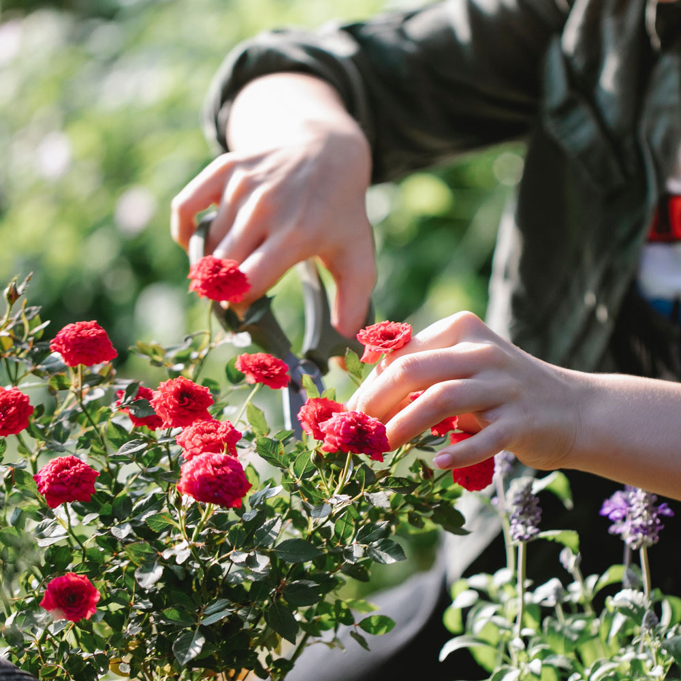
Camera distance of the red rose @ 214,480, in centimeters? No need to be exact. 59
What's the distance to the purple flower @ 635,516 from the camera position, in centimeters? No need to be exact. 74
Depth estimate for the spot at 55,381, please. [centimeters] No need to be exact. 72
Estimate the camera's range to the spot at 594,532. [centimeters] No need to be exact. 107
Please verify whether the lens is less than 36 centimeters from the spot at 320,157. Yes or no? no
